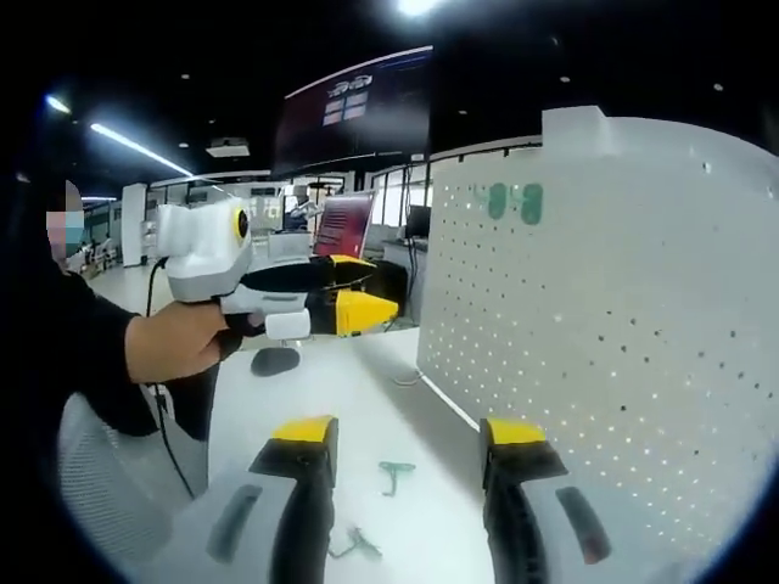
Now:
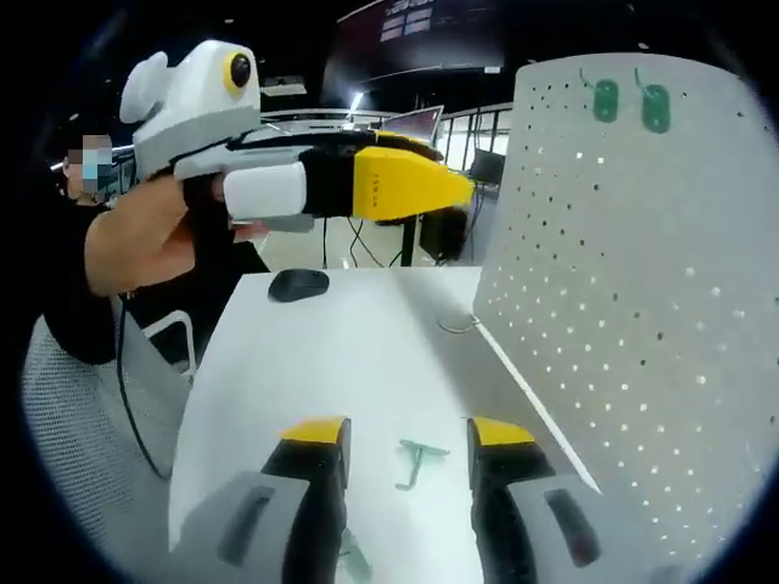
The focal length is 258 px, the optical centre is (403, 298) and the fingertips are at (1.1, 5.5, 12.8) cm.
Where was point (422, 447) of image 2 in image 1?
[396, 467]
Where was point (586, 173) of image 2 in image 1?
[485, 260]
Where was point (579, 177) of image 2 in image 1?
[480, 262]
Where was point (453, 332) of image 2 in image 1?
[404, 385]
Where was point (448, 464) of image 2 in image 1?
[418, 479]
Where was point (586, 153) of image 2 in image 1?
[484, 245]
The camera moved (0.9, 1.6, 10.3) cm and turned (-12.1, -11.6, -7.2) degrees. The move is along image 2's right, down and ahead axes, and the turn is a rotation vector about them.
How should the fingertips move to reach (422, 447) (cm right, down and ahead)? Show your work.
In image 1: (396, 467)
Lens distortion: too large to triangulate
Estimated depth ≈ 19.3 cm
Right of the camera ≈ 1.6 cm
Down from the camera ≈ 12.7 cm
Offset = (right, down, depth) - fingertips = (1.6, 12.7, 19.3) - (1.1, 5.5, 12.8) = (0.5, 7.2, 6.5) cm
Between the fingers? no
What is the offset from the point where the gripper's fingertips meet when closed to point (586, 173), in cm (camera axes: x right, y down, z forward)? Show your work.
In image 1: (485, 260)
Lens distortion: too large to triangulate
Estimated depth ≈ 16.3 cm
Right of the camera ≈ 15.9 cm
Down from the camera ≈ -10.9 cm
Offset = (right, down, depth) - fingertips = (15.9, -10.9, 16.3) - (1.1, 5.5, 12.8) = (14.8, -16.4, 3.5) cm
Between the fingers? no
